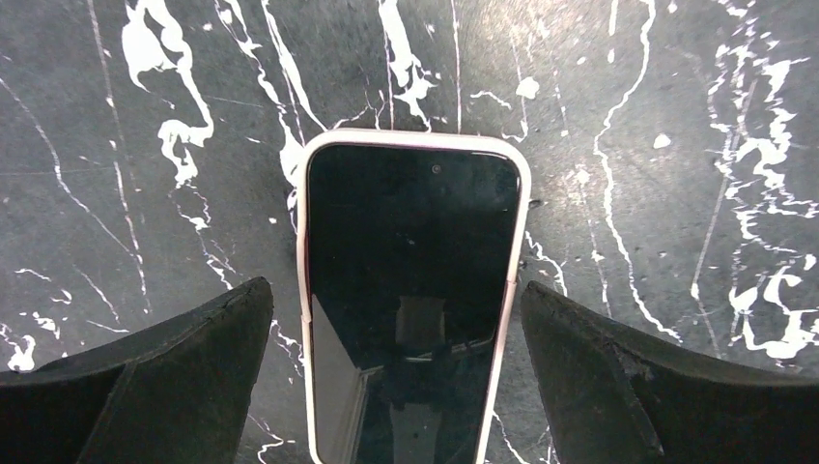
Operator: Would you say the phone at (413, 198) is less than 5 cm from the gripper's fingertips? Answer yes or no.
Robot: yes
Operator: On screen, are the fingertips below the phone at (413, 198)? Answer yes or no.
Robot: yes
